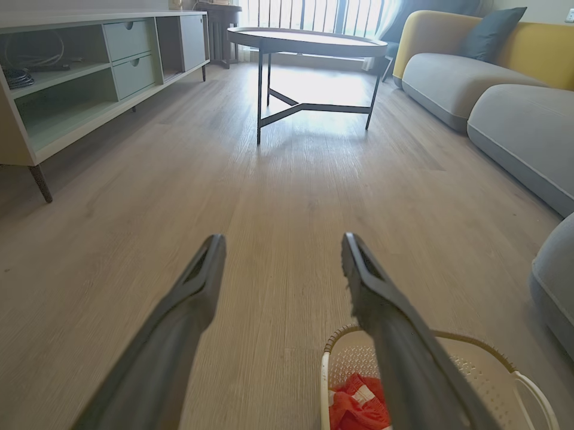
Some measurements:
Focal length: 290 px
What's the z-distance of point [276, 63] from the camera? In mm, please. 3237 mm.
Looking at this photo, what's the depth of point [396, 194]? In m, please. 1.123 m.
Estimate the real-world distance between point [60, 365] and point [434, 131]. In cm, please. 196.9 cm.
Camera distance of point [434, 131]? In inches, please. 68.9 in.
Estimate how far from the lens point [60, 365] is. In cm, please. 55.8 cm.
